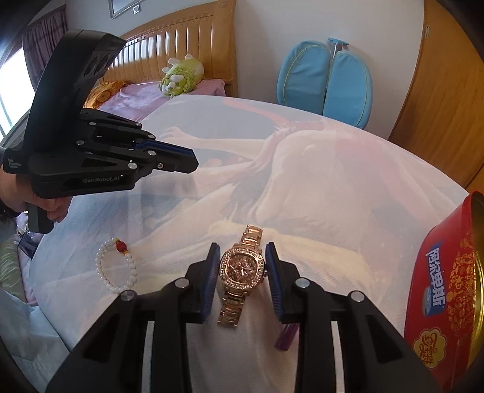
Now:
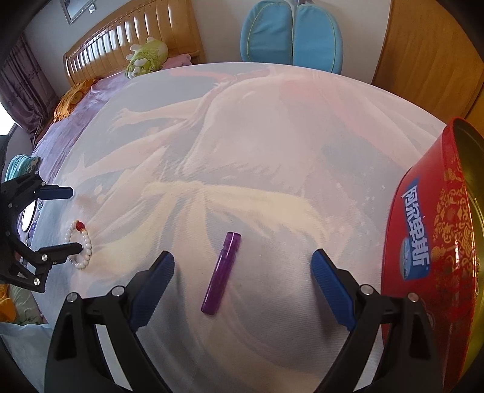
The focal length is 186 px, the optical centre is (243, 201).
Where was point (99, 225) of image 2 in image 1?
[149, 252]
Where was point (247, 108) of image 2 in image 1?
[311, 162]
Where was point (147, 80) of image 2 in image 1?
[197, 103]
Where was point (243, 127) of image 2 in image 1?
[310, 181]
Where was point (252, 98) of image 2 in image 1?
[313, 152]
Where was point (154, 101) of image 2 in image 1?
[211, 129]
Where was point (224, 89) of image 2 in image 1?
[286, 135]
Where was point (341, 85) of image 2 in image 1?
[382, 148]
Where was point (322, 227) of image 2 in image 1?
[371, 278]
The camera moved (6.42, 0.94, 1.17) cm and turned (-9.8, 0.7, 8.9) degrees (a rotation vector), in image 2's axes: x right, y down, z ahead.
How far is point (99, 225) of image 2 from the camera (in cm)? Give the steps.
In image 1: (149, 252)
Lens distortion: too large to triangulate
Depth by eye ≈ 14.7 cm
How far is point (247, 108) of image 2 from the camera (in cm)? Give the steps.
In image 1: (311, 162)
Lens distortion: too large to triangulate
Depth by eye ≈ 19.0 cm
